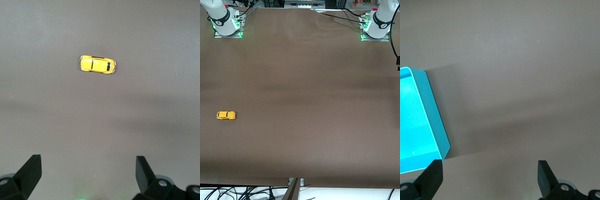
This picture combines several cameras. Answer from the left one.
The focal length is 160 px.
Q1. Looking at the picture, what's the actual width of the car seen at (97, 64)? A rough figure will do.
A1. 4 cm

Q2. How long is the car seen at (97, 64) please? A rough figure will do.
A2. 11 cm

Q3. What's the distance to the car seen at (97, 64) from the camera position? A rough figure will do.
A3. 48 cm

